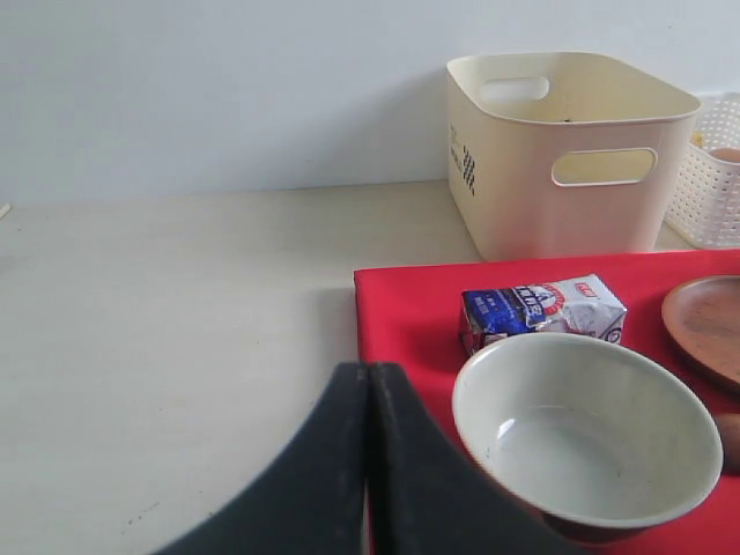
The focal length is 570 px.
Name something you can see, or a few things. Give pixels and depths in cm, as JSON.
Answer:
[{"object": "bowl", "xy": [584, 434], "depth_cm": 32.0}]

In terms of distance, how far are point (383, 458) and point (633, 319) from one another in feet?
1.253

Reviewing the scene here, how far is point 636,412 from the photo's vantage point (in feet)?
0.986

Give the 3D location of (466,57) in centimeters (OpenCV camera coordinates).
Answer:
(10.4, -20.6, 60.5)

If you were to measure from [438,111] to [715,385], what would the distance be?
1.291 ft

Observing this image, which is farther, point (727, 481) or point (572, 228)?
point (572, 228)

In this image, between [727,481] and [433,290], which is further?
[433,290]

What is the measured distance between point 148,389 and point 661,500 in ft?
1.027

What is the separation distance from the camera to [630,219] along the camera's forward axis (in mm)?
464

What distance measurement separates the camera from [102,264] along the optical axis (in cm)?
53.8

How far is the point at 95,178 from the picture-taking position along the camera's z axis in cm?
64.6

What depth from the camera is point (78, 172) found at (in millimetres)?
641

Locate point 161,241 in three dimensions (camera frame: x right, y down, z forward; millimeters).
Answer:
(-208, -11, 575)

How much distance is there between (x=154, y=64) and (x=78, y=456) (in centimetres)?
39.8

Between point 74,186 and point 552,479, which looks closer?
point 552,479

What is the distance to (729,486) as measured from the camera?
29.5 cm

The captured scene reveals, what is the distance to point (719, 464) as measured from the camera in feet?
0.819

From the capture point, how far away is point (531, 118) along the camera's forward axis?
2.136ft
